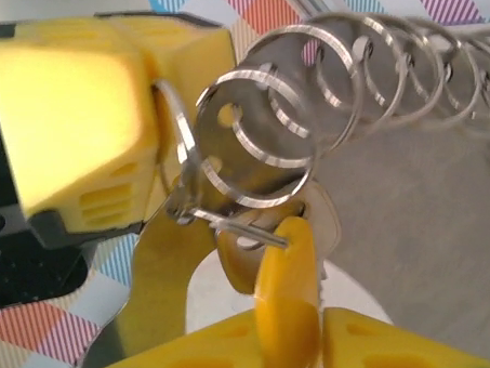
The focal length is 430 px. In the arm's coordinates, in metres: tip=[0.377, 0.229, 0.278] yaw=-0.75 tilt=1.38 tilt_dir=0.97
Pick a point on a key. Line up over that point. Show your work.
Key: pixel (287, 309)
Going straight down, the gripper lands at: (296, 329)
Offset right in the picture ≈ 0.012 m, after correcting for the viewing angle (in raw pixels, the point is left of the landing spot)
Offset up in the picture ≈ -0.008 m, after correcting for the viewing angle (in raw pixels, the point is above the landing spot)
Picture right, in the arm's axes = (cos(yaw), sin(yaw)) = (cos(-0.75), sin(-0.75)) = (0.732, -0.682)
Picture up, in the arm's axes = (-sin(yaw), cos(yaw)) = (0.682, 0.732)
Move = offset right × picture right + offset up × picture up = 0.012 × (0.732, -0.682) + (-0.008) × (0.682, 0.732) = (0.003, -0.014) m
New position = tip + move = (0.377, 0.229) + (0.003, -0.014) = (0.380, 0.215) m
Distance to move = √(0.003² + (-0.014)²) = 0.014 m
Lined up to begin with (within 0.02 m)? 0.014 < 0.02, so yes
